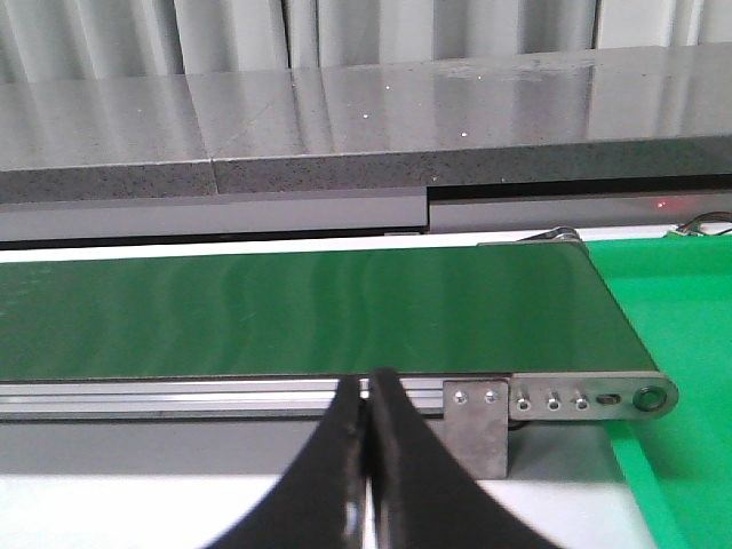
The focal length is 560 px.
Question: The gripper must shift which way to line up with the bare metal bracket, left or right? Reply in plain English.
Answer: My answer: right.

Question: Estimate how much forward motion is left before the fingertips draw level with the bare metal bracket. Reply in plain English.
Answer: About 6.1 in.

